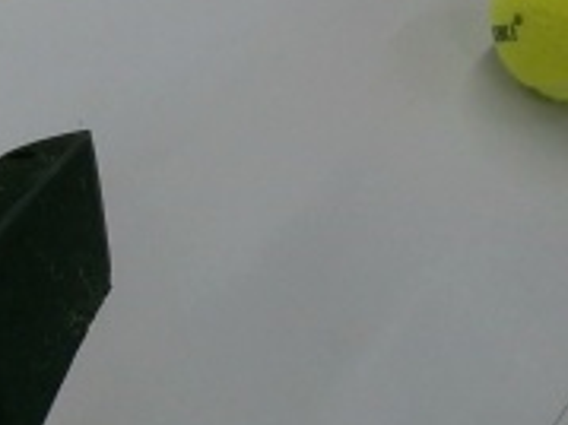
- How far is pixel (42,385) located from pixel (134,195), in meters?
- Approximately 0.161 m
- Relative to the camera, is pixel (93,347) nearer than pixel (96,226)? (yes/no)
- No
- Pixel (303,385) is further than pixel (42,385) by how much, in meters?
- Approximately 0.118 m
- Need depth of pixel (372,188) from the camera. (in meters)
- Approximately 0.244 m
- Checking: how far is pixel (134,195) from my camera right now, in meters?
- Approximately 0.243 m
